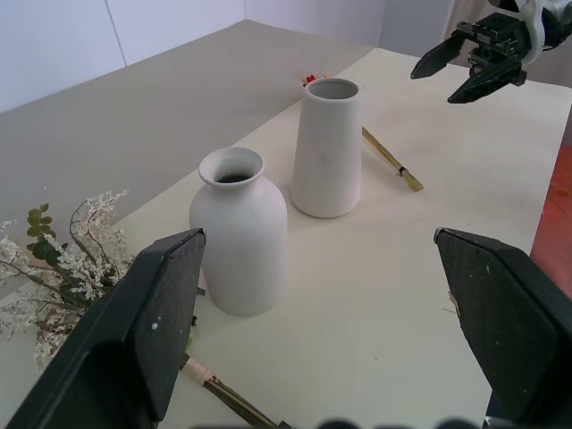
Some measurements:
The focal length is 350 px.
[request] What's the difference between how far the spot at pixel (424, 318) is and how far the spot at pixel (177, 251) is from the camera? Reply in plain English.
[reply] By about 22.3 cm.
[request] How far does the spot at pixel (332, 217) lie from the point of view of this shot? Reply in plain English.
[reply] That's 39.3 cm.
[request] Straight-line distance, the spot at pixel (332, 217) to the spot at pixel (248, 247)? Reply in plain English.
[reply] Looks like 16.0 cm.
[request] Tell me the distance from the camera to the spot at pixel (326, 318). Reply in plain English.
[reply] The spot at pixel (326, 318) sits about 30.6 cm away.
[request] Which is nearer in depth, the spot at pixel (160, 158) or the spot at pixel (248, 247)? Reply in plain English.
[reply] It looks like the spot at pixel (248, 247) is nearer.
[request] Say the depth of the spot at pixel (218, 228). Reply in plain English.
[reply] Approximately 24.6 cm.
